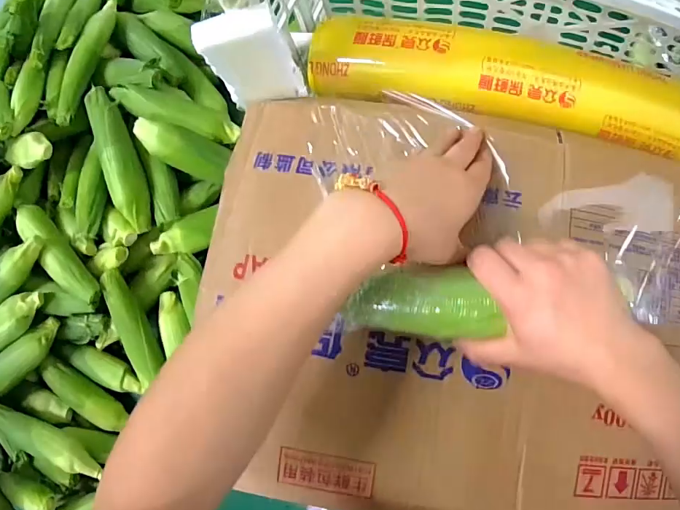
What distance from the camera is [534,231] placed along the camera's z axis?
0.35 meters

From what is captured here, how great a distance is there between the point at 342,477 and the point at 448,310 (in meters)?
0.15

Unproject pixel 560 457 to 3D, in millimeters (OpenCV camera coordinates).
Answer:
(169, 159, 297)

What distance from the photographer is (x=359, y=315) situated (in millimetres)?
311

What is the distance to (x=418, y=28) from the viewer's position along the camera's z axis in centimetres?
40.5

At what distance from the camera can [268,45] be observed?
34.0 cm

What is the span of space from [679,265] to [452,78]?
0.28 meters

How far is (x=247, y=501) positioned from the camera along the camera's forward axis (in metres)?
0.61

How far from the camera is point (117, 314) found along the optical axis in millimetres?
599

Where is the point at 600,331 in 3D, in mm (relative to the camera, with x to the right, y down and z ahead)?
(160, 46, 242)

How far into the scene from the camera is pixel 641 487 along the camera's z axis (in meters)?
0.27

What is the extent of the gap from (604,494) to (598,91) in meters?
0.37

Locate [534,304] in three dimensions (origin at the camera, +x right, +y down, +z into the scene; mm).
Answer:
(121, 30, 260)

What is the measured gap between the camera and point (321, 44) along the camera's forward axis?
0.42 meters

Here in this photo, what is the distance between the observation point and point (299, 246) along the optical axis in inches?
9.56
